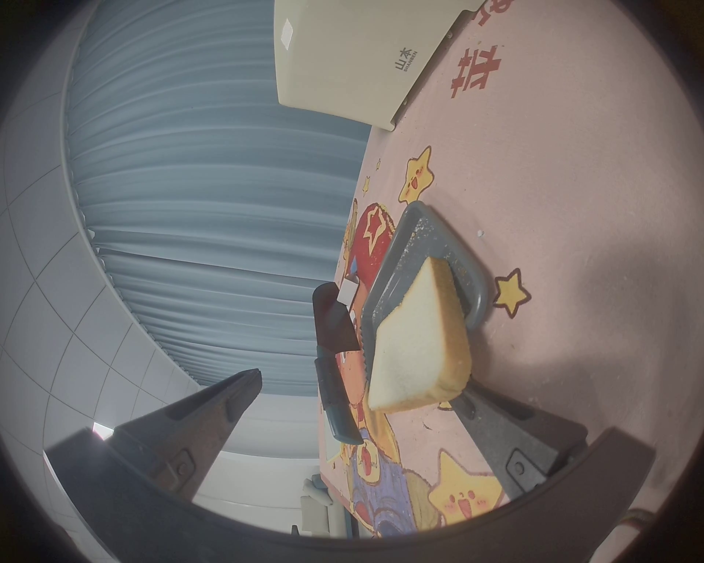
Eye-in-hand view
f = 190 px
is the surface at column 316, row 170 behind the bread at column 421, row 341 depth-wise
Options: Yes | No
Yes

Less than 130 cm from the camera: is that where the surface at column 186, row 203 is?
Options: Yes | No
Yes

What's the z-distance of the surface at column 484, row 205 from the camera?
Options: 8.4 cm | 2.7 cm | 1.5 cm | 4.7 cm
8.4 cm

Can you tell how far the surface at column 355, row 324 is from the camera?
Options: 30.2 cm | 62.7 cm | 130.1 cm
30.2 cm

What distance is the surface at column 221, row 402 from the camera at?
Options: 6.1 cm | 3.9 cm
6.1 cm

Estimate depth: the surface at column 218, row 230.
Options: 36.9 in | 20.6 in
36.9 in

